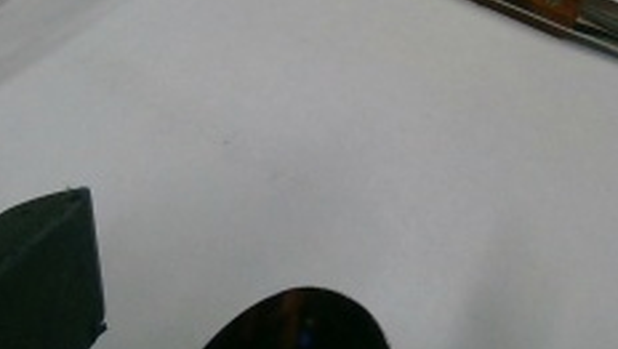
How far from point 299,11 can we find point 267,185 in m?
0.078

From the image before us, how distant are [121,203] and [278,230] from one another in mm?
41

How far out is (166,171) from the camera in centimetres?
15.8

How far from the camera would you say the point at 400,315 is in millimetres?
138

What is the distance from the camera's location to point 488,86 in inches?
7.50

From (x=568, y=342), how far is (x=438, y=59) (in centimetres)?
10.1

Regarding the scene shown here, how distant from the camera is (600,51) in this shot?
207mm

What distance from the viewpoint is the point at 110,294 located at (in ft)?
0.442

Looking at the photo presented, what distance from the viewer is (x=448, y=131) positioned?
0.579 feet

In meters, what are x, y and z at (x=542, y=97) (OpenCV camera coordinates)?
(0.078, -0.026, 0.190)

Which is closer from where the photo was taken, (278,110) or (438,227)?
(438,227)

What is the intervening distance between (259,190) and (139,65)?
0.061 m

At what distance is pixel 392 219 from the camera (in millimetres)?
154

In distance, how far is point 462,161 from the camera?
0.555 ft

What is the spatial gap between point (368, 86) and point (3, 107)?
0.354ft

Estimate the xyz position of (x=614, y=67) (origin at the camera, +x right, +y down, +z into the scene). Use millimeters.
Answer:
(110, -38, 203)

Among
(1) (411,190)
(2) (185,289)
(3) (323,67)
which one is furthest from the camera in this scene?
(3) (323,67)

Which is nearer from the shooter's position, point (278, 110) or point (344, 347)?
point (344, 347)

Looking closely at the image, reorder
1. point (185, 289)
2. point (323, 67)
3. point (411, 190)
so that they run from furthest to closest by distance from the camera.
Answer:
1. point (323, 67)
2. point (411, 190)
3. point (185, 289)

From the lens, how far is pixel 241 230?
0.487 ft

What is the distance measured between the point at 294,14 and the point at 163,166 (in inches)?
3.10

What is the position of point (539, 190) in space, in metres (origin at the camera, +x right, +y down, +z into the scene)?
(0.067, 0.005, 0.165)
